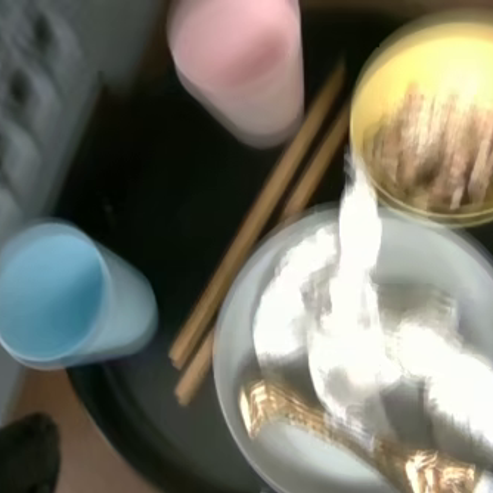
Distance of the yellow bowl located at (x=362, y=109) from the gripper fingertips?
0.253 m
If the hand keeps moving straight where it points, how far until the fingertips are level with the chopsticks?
0.250 m
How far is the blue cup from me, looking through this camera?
0.301 m
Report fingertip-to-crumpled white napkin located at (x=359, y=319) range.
0.223 m
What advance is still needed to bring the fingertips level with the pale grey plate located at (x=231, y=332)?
0.201 m
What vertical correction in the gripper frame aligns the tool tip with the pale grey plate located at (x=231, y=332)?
down: 0.104 m
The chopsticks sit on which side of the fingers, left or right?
left
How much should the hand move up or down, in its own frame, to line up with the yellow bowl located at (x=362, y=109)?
up: 0.034 m
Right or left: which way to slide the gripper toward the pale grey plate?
left
